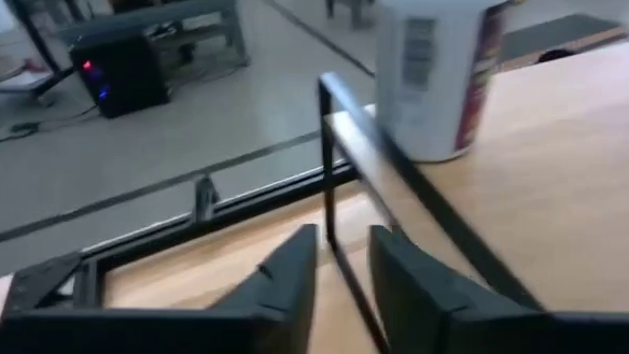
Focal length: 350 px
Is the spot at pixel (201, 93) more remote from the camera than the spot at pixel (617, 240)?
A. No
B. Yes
B. Yes
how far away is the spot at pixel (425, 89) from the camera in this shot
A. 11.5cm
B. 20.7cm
B. 20.7cm
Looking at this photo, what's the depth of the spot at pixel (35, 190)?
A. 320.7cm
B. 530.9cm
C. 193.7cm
C. 193.7cm
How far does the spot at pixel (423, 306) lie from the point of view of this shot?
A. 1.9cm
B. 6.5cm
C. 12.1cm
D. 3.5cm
B. 6.5cm
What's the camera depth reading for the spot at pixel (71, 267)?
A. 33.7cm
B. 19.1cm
A. 33.7cm
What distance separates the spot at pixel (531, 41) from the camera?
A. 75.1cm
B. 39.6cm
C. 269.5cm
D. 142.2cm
C. 269.5cm
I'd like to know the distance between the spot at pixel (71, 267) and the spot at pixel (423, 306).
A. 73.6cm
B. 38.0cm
B. 38.0cm
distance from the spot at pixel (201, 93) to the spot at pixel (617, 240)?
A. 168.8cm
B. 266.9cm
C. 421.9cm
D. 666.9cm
B. 266.9cm
